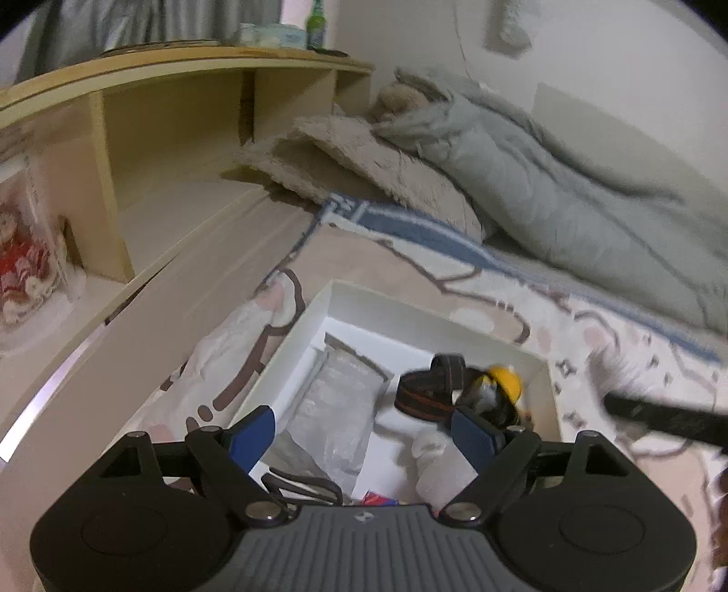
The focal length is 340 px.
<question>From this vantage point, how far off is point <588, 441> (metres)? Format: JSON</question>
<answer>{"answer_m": 0.081}</answer>
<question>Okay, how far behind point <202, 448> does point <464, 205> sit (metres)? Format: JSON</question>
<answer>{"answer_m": 0.516}</answer>
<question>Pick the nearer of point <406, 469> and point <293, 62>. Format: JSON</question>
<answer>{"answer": "point <406, 469>"}</answer>
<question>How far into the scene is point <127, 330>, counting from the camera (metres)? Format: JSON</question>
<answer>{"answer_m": 0.332}</answer>
